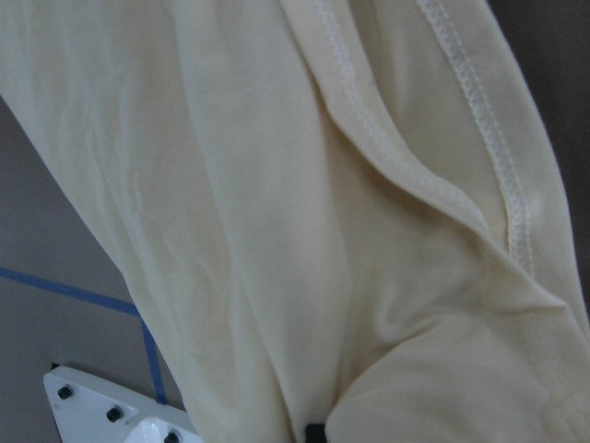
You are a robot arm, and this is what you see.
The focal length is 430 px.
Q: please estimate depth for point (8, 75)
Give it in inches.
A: 10.4
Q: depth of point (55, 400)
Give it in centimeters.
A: 41.9
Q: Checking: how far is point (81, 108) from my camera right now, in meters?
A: 0.237
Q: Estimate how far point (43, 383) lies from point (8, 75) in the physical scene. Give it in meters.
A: 0.318
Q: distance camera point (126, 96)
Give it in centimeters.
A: 21.2
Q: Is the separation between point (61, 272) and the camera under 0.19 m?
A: No.
